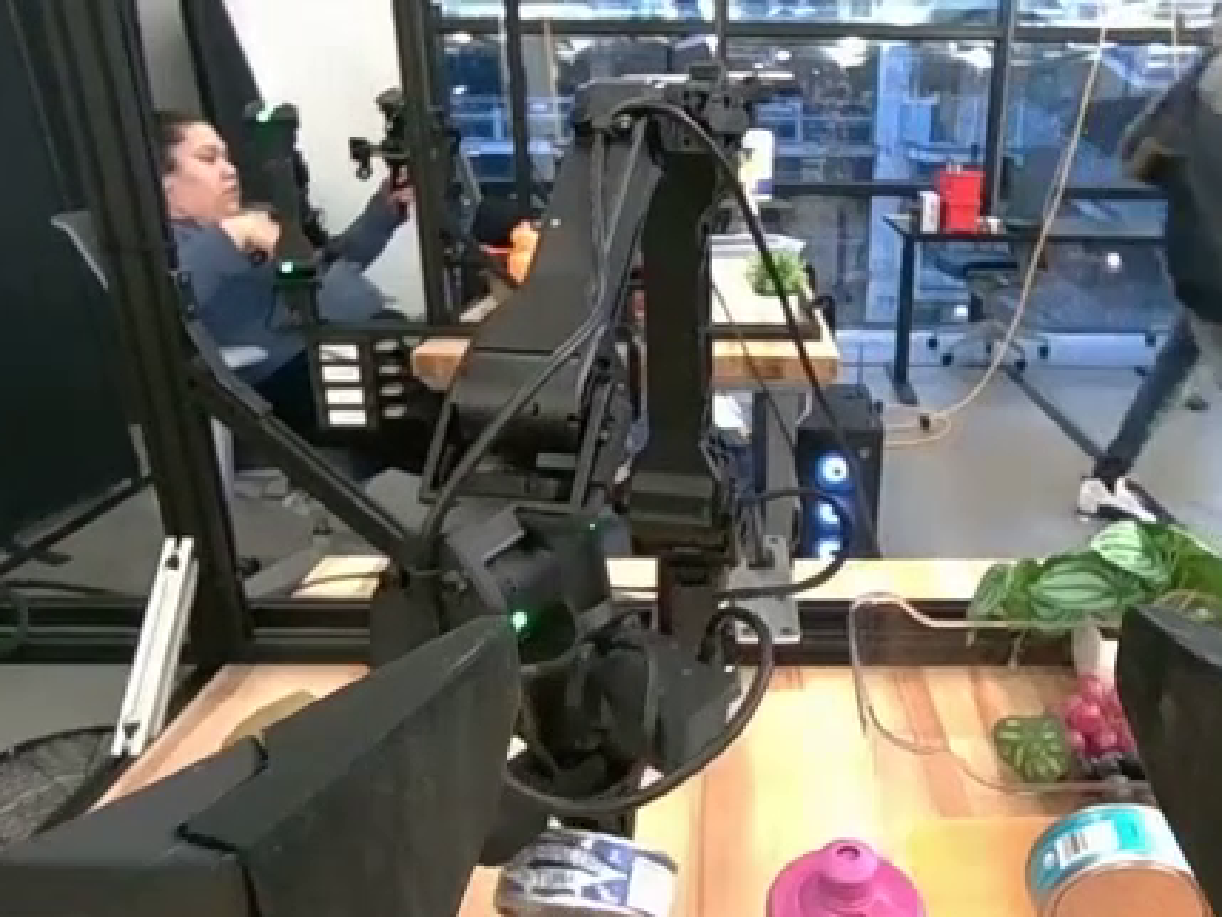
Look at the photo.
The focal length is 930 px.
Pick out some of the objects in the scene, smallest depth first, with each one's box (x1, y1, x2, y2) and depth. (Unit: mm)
- red grape bunch: [1062, 675, 1145, 783], 571 mm
- black computer tower: [795, 384, 886, 558], 2231 mm
- red container: [937, 168, 983, 231], 3947 mm
- black office chair: [926, 242, 1025, 370], 4434 mm

